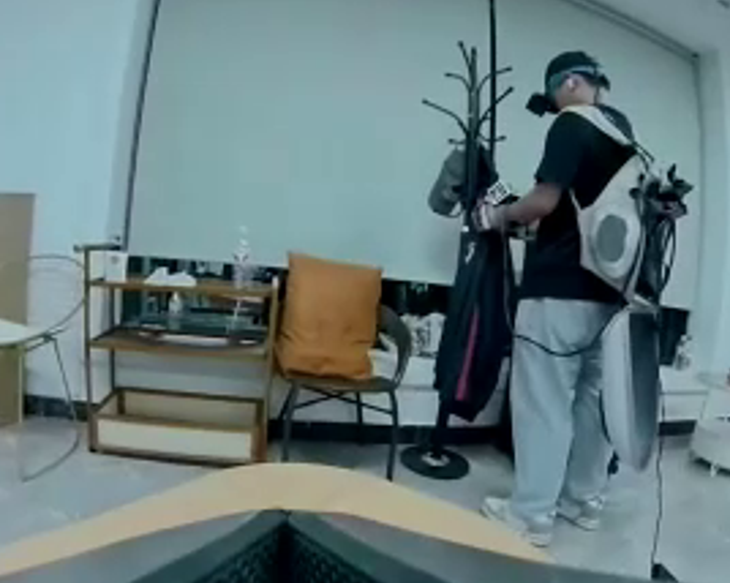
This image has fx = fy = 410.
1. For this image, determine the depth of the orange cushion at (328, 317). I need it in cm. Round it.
153
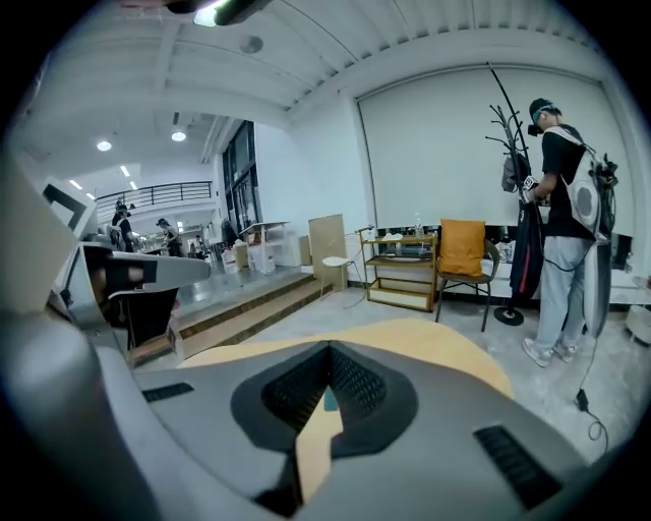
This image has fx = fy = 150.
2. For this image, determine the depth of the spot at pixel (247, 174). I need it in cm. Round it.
369
